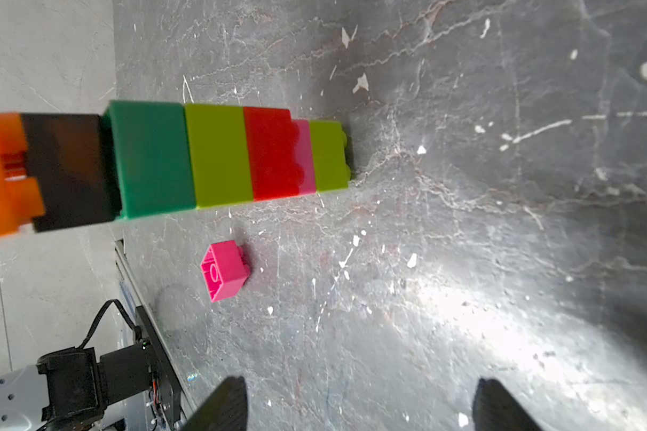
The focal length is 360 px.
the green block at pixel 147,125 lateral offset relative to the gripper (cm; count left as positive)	6.5
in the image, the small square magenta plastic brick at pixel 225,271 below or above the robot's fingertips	above
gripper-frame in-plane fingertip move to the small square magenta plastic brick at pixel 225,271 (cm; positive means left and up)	10.5, -8.0
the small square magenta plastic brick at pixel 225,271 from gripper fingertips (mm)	197
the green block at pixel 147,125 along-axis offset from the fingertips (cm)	3.9
